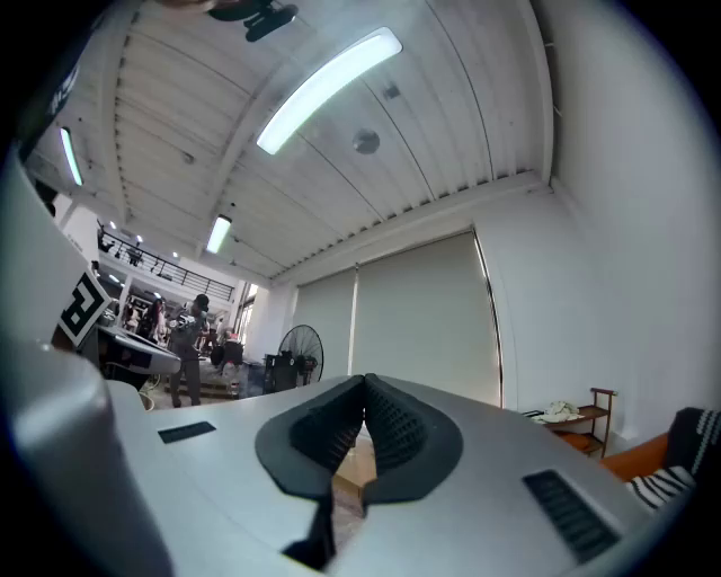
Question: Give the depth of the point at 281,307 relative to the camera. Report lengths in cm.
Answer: 392.1 cm.

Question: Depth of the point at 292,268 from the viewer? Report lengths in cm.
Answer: 390.0 cm.

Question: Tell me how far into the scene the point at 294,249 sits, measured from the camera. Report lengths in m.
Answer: 3.294 m.

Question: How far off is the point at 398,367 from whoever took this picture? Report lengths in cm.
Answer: 195.7 cm.

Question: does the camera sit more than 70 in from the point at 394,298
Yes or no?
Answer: Yes.

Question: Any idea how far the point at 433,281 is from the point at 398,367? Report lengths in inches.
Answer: 45.9 in.

